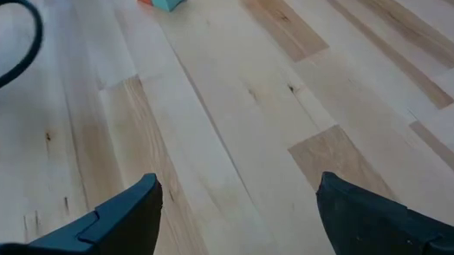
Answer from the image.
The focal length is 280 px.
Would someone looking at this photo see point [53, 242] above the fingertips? no
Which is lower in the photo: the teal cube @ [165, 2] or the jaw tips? the jaw tips
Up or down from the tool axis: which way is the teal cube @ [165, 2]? up
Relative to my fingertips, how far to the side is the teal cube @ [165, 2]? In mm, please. left by 66 mm
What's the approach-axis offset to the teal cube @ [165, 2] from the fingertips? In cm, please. about 25.9 cm
